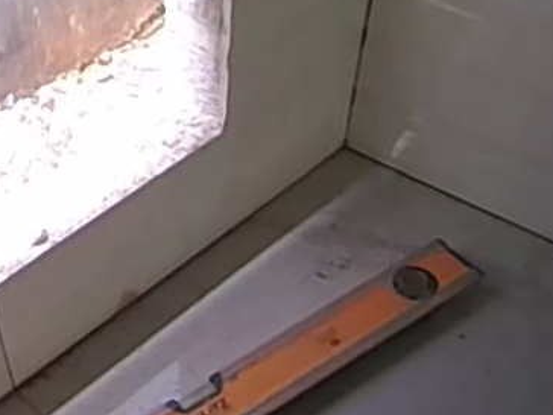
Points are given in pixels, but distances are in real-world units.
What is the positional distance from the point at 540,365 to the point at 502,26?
308 mm

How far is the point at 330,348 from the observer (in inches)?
32.35

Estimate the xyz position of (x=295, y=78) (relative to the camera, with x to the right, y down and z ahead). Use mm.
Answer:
(15, -126, 894)

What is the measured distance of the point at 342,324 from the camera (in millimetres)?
843

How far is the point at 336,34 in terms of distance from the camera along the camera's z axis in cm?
91.2

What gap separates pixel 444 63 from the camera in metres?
0.924

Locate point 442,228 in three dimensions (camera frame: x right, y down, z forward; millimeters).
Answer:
(162, 22, 949)

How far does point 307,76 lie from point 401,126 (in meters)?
0.131

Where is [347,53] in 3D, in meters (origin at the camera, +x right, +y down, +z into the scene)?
(0.067, -0.156, 0.941)

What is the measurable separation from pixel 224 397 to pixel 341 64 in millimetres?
371

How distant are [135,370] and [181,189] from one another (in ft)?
0.589

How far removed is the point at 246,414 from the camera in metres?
0.762

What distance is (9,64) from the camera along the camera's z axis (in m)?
2.339

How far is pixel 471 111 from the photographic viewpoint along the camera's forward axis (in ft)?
3.089

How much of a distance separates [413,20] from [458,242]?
0.222 metres

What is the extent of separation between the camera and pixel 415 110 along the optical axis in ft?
3.175

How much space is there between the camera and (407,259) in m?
0.909
